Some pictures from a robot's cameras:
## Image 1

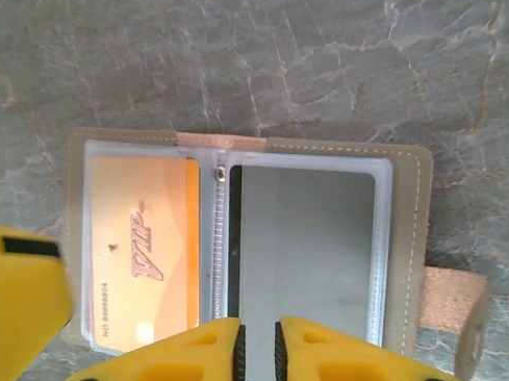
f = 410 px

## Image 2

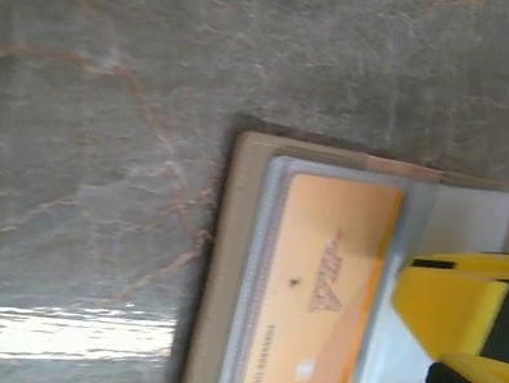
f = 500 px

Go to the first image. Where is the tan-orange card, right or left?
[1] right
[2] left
[2]

